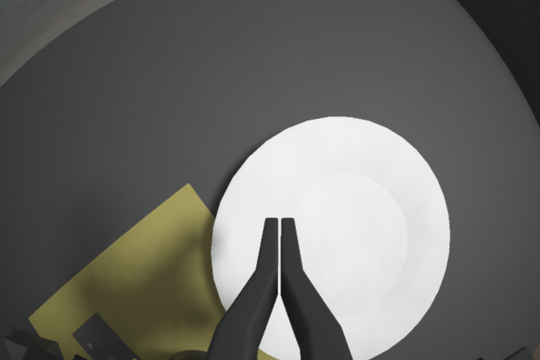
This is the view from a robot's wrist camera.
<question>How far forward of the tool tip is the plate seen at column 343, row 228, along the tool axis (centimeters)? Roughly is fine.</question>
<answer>8 centimetres</answer>
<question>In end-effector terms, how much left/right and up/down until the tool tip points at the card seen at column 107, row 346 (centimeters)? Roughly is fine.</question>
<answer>16 centimetres to the left, 14 centimetres down</answer>
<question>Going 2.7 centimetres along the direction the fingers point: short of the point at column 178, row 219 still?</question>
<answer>yes</answer>
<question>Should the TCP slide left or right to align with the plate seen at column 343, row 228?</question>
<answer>right</answer>
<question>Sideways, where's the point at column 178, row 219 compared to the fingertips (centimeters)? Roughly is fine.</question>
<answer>8 centimetres to the left</answer>
